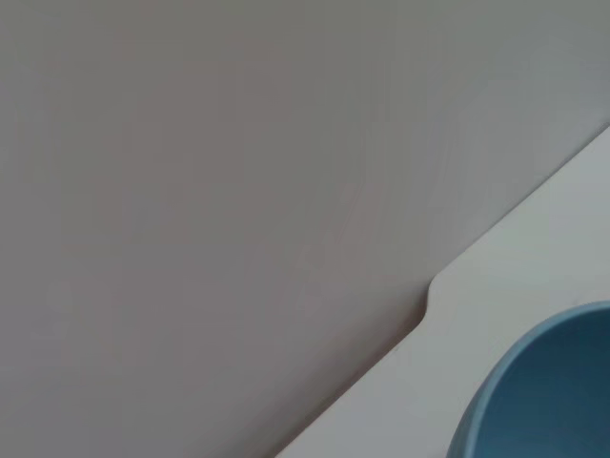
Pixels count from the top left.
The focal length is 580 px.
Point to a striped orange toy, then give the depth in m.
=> Not visible.
Locate the grey wall and estimate the distance from the camera (m).
=> (x=239, y=172), 0.304 m
